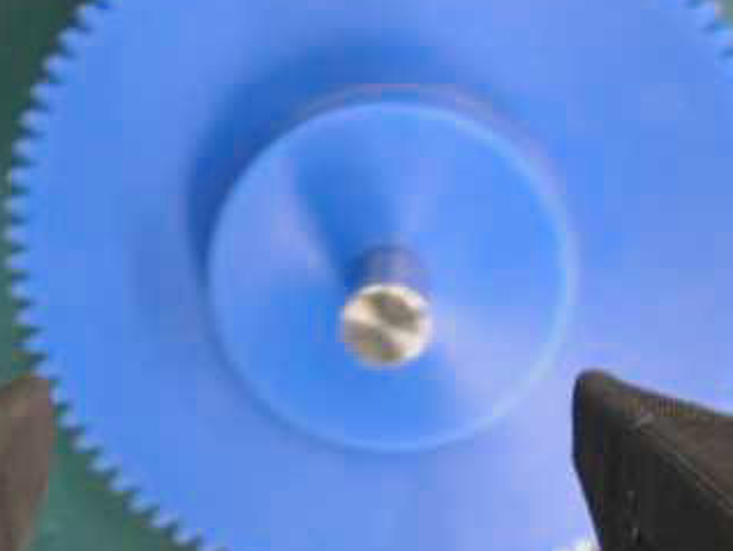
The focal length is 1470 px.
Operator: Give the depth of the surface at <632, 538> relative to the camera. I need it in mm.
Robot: 140 millimeters
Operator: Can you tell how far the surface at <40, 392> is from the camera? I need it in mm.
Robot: 160 millimeters
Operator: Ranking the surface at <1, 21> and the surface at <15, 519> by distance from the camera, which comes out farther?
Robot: the surface at <1, 21>
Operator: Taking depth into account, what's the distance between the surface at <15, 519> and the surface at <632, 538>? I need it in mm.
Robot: 63 millimeters
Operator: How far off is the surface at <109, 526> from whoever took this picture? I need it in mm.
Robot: 314 millimeters
